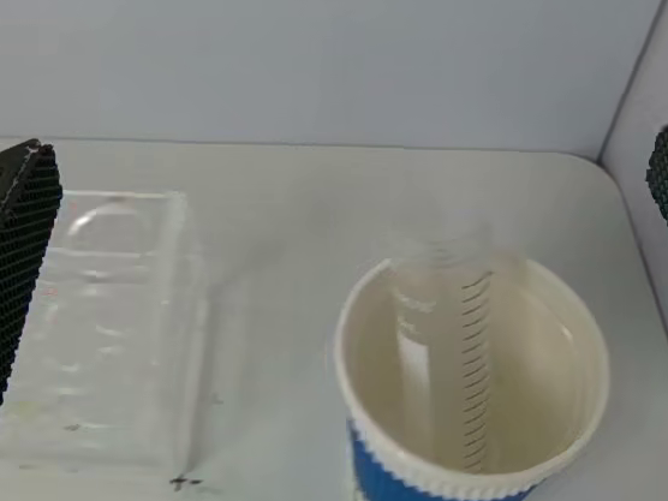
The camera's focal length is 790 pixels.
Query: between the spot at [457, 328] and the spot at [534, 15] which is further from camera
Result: The spot at [534, 15]
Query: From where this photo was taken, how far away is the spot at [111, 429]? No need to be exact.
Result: 12 in
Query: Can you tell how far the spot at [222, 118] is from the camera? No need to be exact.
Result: 15 in
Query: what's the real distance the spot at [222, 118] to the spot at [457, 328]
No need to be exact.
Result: 8 in
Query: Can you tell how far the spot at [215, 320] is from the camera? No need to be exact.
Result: 13 in
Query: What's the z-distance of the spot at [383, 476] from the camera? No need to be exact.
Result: 9 in
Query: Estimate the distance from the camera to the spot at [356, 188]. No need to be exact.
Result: 15 in
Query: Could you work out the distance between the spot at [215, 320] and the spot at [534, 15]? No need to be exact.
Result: 8 in
